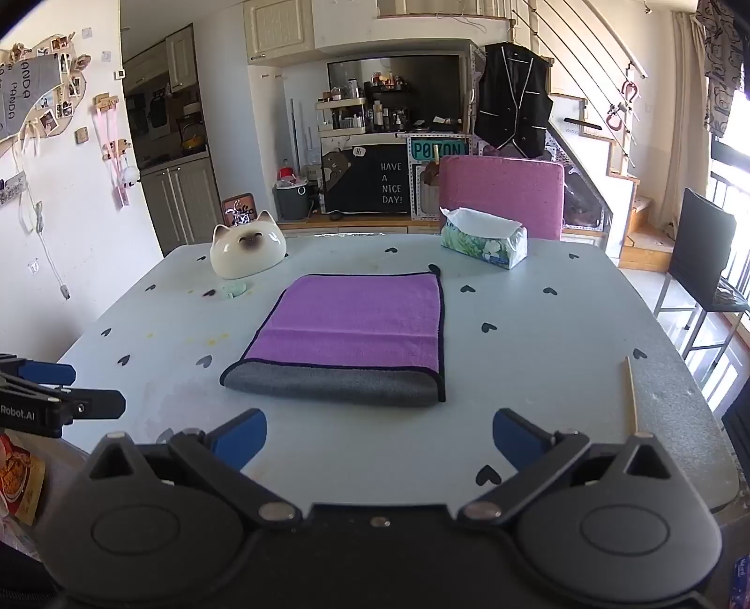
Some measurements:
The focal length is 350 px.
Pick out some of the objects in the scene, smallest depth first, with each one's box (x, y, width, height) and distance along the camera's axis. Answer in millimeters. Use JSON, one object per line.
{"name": "purple and gray towel", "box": [220, 265, 225, 140], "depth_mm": 505}
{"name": "tissue pack", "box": [441, 208, 86, 61], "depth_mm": 634}
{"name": "white cat-shaped container", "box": [210, 210, 76, 69], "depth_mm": 676}
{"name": "black leather vest", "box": [474, 43, 79, 115], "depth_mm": 1611}
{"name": "pink chair", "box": [439, 156, 125, 84], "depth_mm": 1772}
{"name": "black letter board", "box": [323, 142, 88, 71], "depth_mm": 2170}
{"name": "gray trash bin", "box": [273, 180, 38, 41], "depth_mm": 2361}

